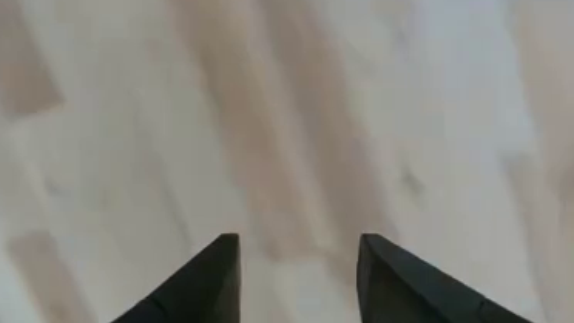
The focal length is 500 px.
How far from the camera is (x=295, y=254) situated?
0.322 metres

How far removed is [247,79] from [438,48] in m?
0.109

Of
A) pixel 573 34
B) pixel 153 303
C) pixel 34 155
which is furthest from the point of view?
pixel 34 155

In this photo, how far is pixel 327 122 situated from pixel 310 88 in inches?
0.88

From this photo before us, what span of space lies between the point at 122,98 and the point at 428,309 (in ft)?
0.887

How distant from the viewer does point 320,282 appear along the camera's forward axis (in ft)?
1.068

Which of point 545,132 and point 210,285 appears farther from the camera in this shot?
point 545,132

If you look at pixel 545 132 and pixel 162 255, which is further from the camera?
pixel 162 255

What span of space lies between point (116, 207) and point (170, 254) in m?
0.047

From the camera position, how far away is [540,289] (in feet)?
1.028

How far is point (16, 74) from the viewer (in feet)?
1.016

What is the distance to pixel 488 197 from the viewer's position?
0.302 m

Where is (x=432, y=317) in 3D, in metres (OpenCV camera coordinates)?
(0.021, 0.023, 0.074)

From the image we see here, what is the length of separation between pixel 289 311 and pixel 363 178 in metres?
0.103

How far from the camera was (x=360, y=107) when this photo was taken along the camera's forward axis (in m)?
0.296

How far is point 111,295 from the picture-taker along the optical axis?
0.343 metres

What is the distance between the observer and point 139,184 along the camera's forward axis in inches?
12.61

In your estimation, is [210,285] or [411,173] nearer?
[210,285]

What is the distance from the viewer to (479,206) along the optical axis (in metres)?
0.304

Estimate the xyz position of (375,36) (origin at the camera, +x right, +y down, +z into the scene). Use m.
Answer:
(0.049, -0.070, 0.286)

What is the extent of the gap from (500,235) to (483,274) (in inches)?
1.06

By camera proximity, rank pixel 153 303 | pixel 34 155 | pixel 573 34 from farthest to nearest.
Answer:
pixel 34 155 → pixel 573 34 → pixel 153 303

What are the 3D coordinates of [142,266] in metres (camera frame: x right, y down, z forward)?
(-0.099, 0.072, 0.335)
